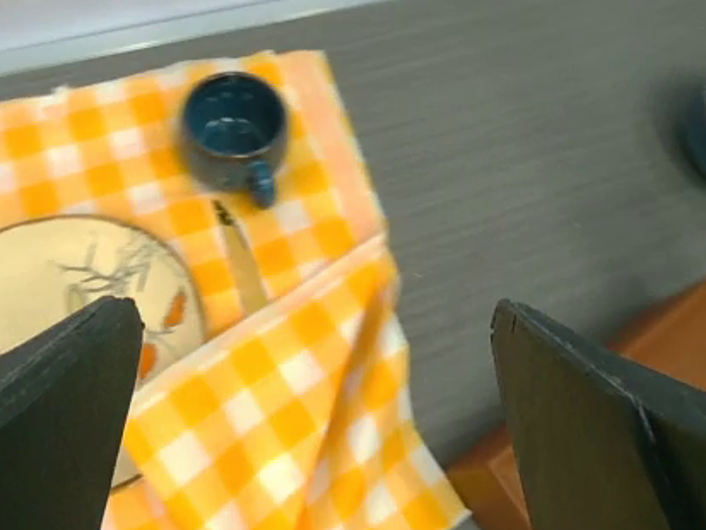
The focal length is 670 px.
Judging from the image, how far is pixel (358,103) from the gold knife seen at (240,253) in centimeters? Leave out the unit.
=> 18
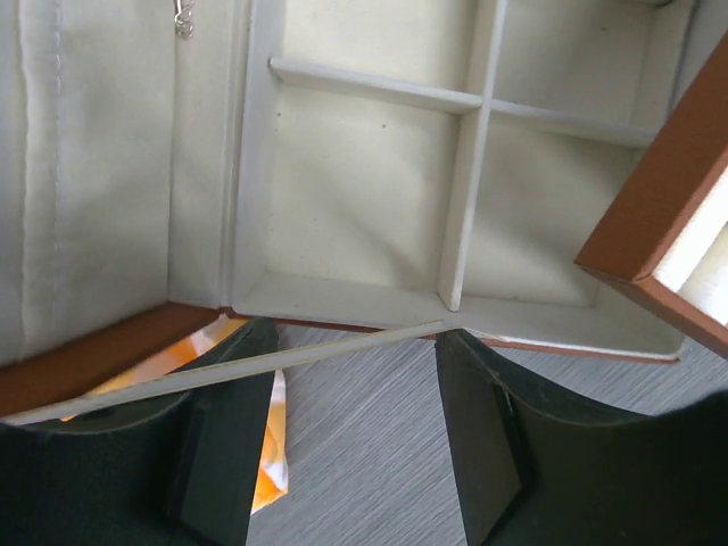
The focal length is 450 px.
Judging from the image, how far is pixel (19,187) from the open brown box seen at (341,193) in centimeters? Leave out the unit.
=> 12
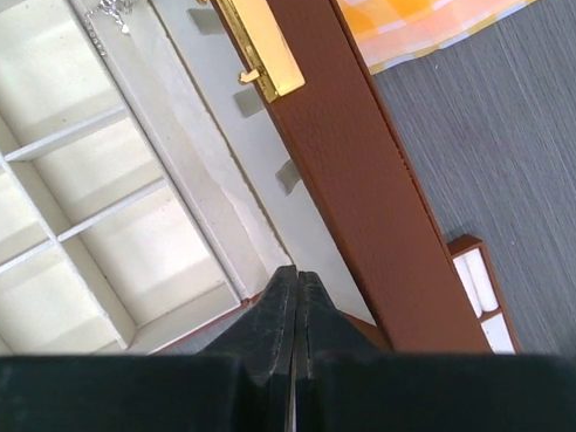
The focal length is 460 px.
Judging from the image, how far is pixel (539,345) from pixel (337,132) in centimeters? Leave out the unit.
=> 37
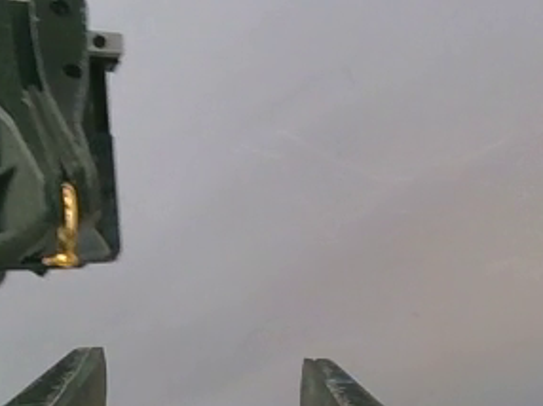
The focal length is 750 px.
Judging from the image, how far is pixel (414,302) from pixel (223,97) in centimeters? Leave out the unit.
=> 28
